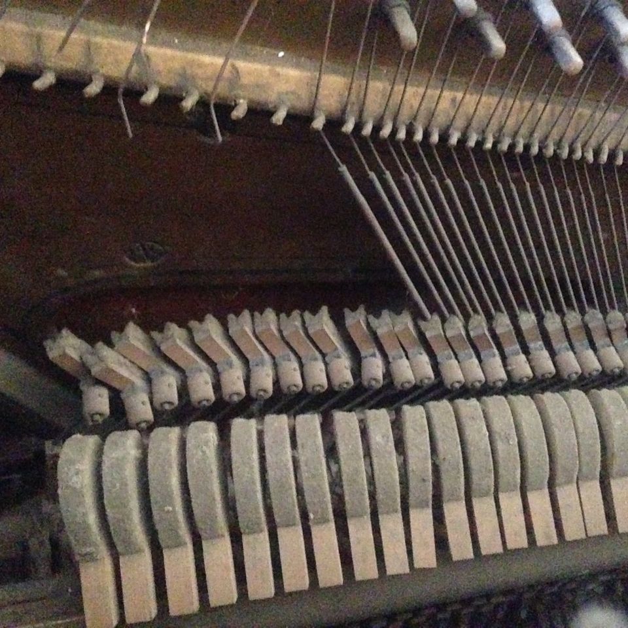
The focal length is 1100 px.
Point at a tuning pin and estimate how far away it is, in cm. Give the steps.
Pixel: (488, 34)
Endpoints: (477, 10), (500, 58)
Size in the image = √((500 − 477)² + (58 − 10)²) = 53 px
Actual size ≈ 2.0 cm
Distance from the camera = focal length × actual size ÷ size in the image = 1100 × 2.0 ÷ 53 = 41.5 cm
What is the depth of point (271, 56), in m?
0.424
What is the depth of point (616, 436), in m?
0.443
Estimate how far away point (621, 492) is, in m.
0.446
